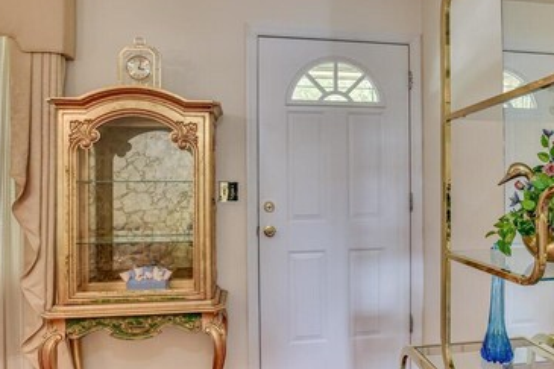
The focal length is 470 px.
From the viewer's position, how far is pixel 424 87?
2636 millimetres

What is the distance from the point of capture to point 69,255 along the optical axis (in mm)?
2323

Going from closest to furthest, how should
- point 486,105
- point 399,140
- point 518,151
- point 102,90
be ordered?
point 486,105 < point 518,151 < point 102,90 < point 399,140

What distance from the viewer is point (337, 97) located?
268 cm

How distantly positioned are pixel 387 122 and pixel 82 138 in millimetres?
1572

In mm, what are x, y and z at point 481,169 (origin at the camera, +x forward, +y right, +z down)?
(1922, 878, -65)

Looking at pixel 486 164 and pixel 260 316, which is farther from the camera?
pixel 260 316

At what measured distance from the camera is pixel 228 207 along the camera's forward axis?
104 inches

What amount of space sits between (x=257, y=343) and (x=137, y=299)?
2.38 ft

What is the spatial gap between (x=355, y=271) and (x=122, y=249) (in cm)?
124

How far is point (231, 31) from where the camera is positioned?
2657mm

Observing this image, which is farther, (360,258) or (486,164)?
(360,258)

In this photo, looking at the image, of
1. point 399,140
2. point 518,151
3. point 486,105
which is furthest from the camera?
point 399,140

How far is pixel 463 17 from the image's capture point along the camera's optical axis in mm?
2021

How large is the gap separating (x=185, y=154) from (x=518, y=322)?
5.43 feet

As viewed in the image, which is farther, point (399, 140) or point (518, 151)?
point (399, 140)

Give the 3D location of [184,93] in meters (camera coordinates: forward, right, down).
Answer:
(2.64, -0.48, -0.49)

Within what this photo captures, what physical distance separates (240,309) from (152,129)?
1054 millimetres

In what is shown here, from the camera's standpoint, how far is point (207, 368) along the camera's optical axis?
263 cm

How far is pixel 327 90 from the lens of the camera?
8.79 feet

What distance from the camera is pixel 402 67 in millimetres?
2696

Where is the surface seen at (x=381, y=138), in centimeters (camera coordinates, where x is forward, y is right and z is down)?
(268, 61, -26)

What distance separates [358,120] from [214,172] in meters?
0.86
